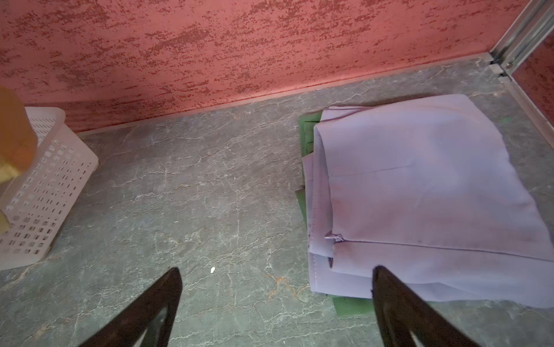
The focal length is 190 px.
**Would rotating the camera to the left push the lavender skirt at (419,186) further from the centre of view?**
yes

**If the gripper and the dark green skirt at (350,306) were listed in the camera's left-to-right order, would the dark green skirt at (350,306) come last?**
yes

